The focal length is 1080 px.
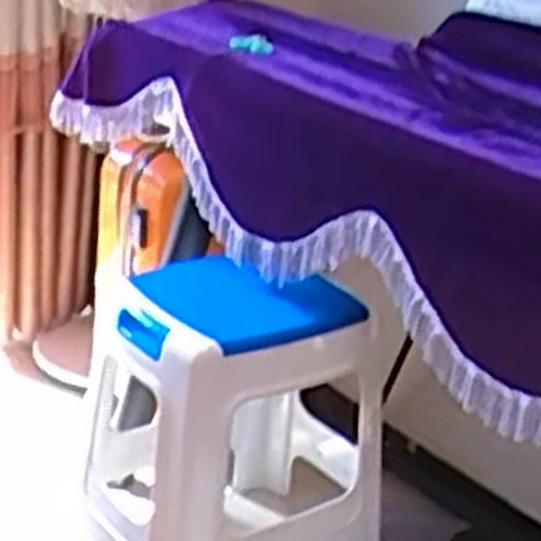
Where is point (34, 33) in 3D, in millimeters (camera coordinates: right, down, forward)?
(-459, -460, 2127)

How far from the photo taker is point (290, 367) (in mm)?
1354

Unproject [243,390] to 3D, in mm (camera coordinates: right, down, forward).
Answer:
(-35, 150, 1353)

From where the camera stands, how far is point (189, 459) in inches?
53.85

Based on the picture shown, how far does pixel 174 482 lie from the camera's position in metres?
1.385

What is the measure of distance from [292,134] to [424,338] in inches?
14.39

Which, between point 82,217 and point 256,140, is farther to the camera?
point 82,217

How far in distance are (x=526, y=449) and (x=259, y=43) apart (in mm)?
754

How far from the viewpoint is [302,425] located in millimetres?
1769

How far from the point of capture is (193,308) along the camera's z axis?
1.607 metres

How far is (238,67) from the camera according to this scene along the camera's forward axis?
60.88 inches

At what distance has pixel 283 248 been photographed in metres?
1.457

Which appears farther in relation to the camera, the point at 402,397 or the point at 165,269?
the point at 402,397

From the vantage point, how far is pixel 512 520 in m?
1.765

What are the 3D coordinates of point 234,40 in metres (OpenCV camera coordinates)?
(-0.055, -0.341, 1.646)

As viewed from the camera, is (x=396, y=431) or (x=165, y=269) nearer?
(x=165, y=269)

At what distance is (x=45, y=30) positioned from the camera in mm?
2121

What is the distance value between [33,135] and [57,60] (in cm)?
17.6

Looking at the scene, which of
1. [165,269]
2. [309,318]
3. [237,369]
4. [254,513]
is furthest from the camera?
[254,513]

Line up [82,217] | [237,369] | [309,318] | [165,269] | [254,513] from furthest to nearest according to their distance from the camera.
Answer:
1. [82,217]
2. [254,513]
3. [165,269]
4. [309,318]
5. [237,369]

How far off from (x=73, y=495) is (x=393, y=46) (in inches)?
42.56

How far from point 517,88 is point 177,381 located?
567 mm

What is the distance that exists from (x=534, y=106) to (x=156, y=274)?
0.637m
